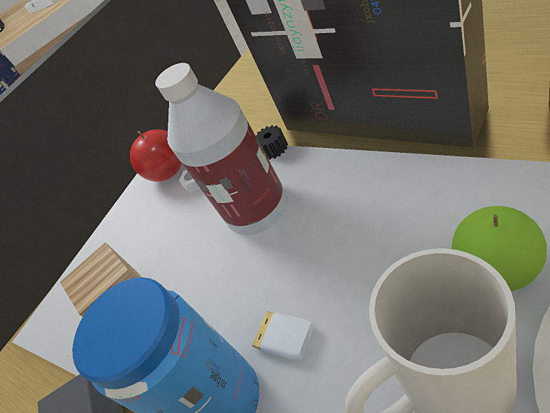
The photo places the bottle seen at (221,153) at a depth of 386 mm.
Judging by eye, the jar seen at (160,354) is 259 mm from the camera.
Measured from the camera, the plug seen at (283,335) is 370 mm away.
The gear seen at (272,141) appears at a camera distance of 507 mm.
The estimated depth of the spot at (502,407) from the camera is 268 mm.
